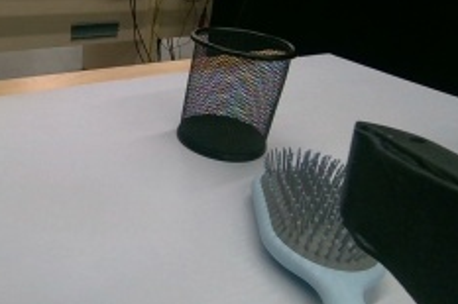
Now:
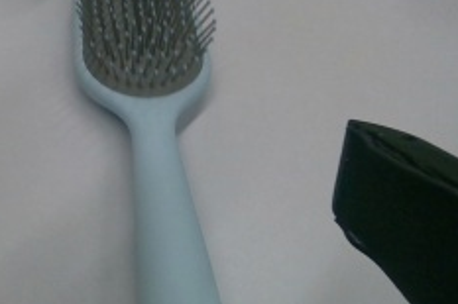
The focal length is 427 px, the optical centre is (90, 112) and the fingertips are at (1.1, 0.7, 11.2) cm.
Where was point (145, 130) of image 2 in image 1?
[337, 293]
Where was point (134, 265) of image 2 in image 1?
out of view
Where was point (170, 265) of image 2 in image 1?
out of view
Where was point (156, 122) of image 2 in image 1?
[346, 290]
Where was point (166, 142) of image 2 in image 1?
out of view
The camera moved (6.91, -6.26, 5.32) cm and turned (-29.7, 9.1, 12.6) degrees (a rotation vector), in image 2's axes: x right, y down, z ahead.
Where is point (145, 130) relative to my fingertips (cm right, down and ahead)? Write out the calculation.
Same point in image 1: (337, 293)
Lens distortion: small
Corrected for the turn = (337, 293) rotated by (29.7, -9.1, -12.6) degrees = (251, 15)
Parallax in y = 15 - 130 = -115 px
Pixels from centre = 15 - 112 = -97 px
Depth = (focal length × move down - pixels from centre × move ahead) / parallax = (427 × (-6.26) - (-97) × 5.32) / (-115) = (-2673.02 - (-516.04)) / (-115) = -2156.98 / (-115) = 18.8 cm
Right of the camera = (x - centre x) × depth / focal length = (145 - 90) × 18.8 / 427 = 2.4 cm
Down from the camera = (y - centre y) × depth / focal length = (130 - 112) × 18.8 / 427 = 0.8 cm
Offset = (right, down, depth) - fingertips = (2.4, 0.8, 18.8) - (1.1, 0.7, 11.2) = (1.3, 0.1, 7.6) cm
Between the fingers? no
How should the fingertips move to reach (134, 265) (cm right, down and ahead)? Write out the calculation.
Same point in image 1: out of view, so can't triangulate
Estimated depth ≈ 17.0 cm
Right of the camera = (x - centre x) × depth / focal length = (134 - 90) × 17.0 / 427 = 1.8 cm
Down from the camera = (y - centre y) × depth / focal length = (265 - 112) × 17.0 / 427 = 6.1 cm
Offset = (right, down, depth) - fingertips = (1.8, 6.1, 17.0) - (1.1, 0.7, 11.2) = (0.7, 5.4, 5.8) cm
Between the fingers? no
